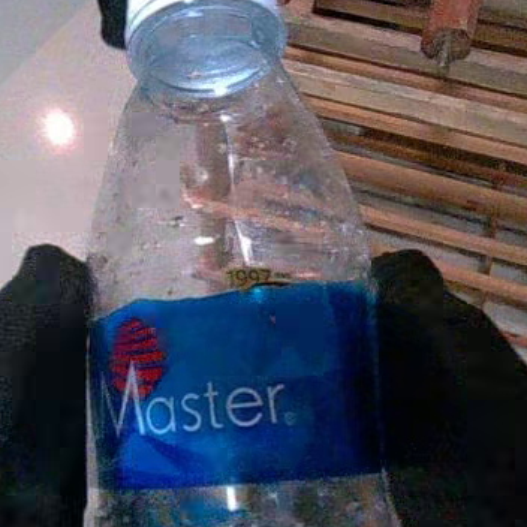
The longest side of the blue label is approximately 4cm.
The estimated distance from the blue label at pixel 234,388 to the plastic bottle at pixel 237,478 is 1cm.
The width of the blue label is 2cm.
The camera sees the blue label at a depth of 8cm.
